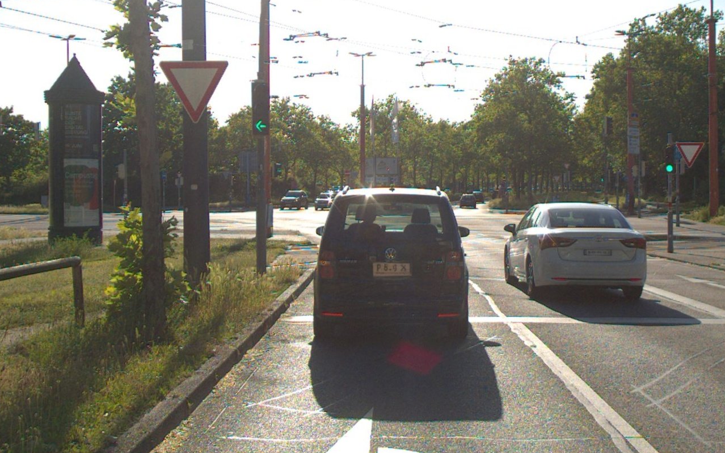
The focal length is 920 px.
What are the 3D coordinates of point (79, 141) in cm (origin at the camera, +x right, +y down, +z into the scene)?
(-820, -234, 2687)

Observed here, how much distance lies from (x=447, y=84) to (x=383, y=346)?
80.1 feet

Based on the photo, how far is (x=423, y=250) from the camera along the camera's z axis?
9.40 m

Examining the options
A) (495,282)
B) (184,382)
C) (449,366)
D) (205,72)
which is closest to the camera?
(184,382)

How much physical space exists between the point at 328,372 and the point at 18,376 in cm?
274

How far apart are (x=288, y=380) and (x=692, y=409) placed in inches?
130

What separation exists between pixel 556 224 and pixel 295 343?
5.64m

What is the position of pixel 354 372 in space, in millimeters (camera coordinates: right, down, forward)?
(-72, 1229, 8162)

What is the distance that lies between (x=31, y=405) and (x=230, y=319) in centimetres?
434

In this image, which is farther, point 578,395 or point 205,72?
point 205,72

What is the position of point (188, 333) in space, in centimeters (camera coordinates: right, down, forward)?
(-174, 102, 931)

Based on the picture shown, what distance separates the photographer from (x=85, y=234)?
23.7 metres

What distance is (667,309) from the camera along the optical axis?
507 inches

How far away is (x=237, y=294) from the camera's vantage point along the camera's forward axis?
10.9 meters

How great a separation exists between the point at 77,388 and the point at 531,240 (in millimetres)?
9423

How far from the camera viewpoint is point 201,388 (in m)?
7.04

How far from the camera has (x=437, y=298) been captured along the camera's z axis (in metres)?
9.37

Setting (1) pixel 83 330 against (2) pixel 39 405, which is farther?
(1) pixel 83 330

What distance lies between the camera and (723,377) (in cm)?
791

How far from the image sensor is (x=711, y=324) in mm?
11345

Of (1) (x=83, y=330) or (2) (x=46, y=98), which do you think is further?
(2) (x=46, y=98)

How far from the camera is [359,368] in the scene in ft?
27.3

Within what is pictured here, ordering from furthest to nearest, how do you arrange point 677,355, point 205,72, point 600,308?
point 600,308 → point 205,72 → point 677,355
